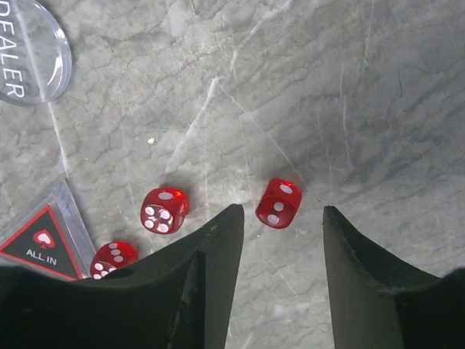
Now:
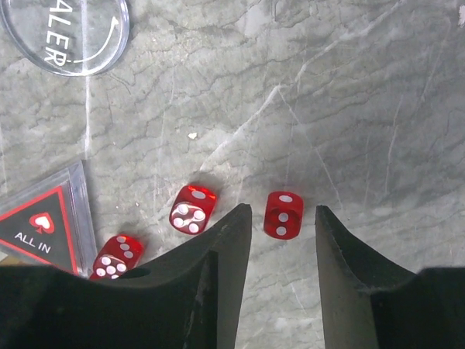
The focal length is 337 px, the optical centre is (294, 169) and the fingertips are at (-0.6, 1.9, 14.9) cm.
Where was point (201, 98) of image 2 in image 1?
[149, 104]
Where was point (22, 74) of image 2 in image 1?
out of view
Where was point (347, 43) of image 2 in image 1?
[271, 20]
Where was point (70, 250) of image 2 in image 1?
[72, 260]
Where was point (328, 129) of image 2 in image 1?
[276, 112]
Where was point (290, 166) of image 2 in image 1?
[247, 155]
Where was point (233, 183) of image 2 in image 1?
[199, 180]
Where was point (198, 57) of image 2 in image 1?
[135, 65]
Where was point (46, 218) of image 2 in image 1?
[45, 234]
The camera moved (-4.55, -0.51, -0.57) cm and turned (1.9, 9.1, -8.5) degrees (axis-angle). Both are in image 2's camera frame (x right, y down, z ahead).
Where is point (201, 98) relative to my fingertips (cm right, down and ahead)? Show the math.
Match in image 1: (149, 104)
Lens distortion: small
Corrected for the turn = (149, 104) rotated by (-1.9, -9.1, 8.5) degrees = (94, 84)
Parallax in x = 94 − 201 = -107 px
Pixels from centre = 94 − 294 = -200 px
Depth = (focal length × move right − pixels from centre × move ahead) ÷ parallax = (337 × (-4.55) − (-200) × (-0.57)) ÷ (-107) = (-1533.35 − 114) ÷ (-107) = -1647.35 ÷ (-107) = 15.4 cm
Right of the camera = (x − centre x) × depth ÷ focal length = (201 − 294) × 15.4 ÷ 337 = -4.2 cm
Down from the camera = (y − centre y) × depth ÷ focal length = (98 − 169) × 15.4 ÷ 337 = -3.2 cm
From the fingertips = (right, down, depth) − fingertips = (-4.2, -3.2, 15.4) − (-0.6, 1.9, 14.9) = (-3.6, -5.1, 0.5) cm
Is that point where the fingertips would close? no
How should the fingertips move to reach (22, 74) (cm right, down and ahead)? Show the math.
Match in image 1: out of view, so can't triangulate
Depth ≈ 14.7 cm
Right of the camera = (x − centre x) × depth ÷ focal length = (22 − 294) × 14.7 ÷ 337 = -11.9 cm
Down from the camera = (y − centre y) × depth ÷ focal length = (74 − 169) × 14.7 ÷ 337 = -4.1 cm
From the fingertips = (right, down, depth) − fingertips = (-11.9, -4.1, 14.7) − (-0.6, 1.9, 14.9) = (-11.3, -6.0, -0.2) cm
Is that point where the fingertips would close? no
